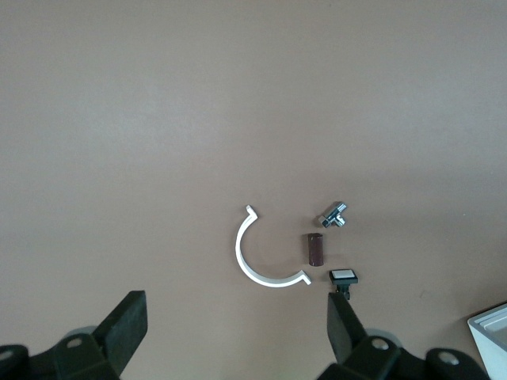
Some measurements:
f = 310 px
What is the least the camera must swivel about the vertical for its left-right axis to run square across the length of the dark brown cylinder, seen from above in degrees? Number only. 4
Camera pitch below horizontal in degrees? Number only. 82
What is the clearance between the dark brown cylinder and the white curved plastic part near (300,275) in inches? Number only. 0.8
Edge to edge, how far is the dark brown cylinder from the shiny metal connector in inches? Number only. 0.7
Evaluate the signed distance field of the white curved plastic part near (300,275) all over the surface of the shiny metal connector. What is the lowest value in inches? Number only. 3.7
